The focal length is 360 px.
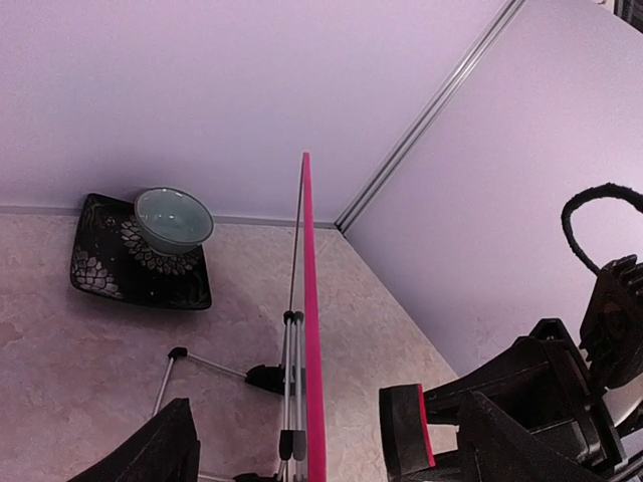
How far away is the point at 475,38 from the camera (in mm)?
737

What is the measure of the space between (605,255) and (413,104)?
1.874 feet

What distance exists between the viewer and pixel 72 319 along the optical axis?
0.328 meters

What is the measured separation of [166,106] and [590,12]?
0.952 m

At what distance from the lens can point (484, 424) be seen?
7.5 cm

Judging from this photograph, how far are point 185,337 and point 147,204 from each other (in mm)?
200

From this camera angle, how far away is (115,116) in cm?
41.0

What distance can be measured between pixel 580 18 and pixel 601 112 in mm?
254

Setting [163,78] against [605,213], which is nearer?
[163,78]

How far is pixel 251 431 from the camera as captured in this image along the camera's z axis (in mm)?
368

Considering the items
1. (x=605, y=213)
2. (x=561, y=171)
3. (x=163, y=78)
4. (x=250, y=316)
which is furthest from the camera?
(x=561, y=171)

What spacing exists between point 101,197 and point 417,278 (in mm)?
742

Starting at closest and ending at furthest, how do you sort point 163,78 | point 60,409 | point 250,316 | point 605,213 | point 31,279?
point 60,409, point 31,279, point 163,78, point 250,316, point 605,213

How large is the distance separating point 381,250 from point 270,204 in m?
0.352

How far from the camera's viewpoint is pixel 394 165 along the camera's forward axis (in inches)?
36.17

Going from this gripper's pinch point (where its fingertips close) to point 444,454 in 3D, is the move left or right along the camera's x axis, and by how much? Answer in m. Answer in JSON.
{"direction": "right", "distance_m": 0.050}

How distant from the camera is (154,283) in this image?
1.429 ft

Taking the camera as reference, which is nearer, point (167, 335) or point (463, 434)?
point (463, 434)

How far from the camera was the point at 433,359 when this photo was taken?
2.373ft

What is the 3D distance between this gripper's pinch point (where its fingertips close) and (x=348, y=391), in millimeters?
456

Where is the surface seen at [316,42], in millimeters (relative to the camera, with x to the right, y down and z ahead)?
(-9, -327, 522)

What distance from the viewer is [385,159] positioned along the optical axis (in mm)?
912

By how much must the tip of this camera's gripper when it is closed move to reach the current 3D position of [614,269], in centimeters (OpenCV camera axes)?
(10.5, -4.1, 0.4)

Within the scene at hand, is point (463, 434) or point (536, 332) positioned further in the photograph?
point (536, 332)

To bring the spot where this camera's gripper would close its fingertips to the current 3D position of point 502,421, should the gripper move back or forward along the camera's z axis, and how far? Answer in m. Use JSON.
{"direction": "back", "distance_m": 0.022}

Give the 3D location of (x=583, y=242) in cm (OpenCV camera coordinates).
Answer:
(56.7, 0.2, 62.8)

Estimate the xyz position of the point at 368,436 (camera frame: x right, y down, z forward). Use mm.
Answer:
(66, 281, 458)
